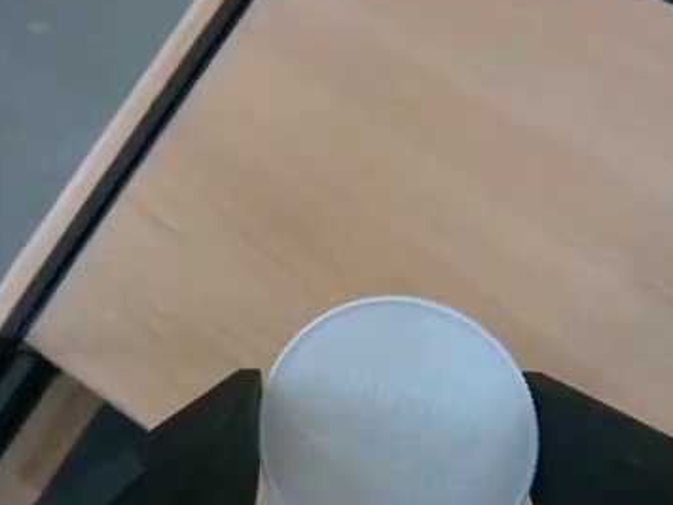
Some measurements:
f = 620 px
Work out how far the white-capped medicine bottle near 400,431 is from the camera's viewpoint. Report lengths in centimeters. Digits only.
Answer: 9.5
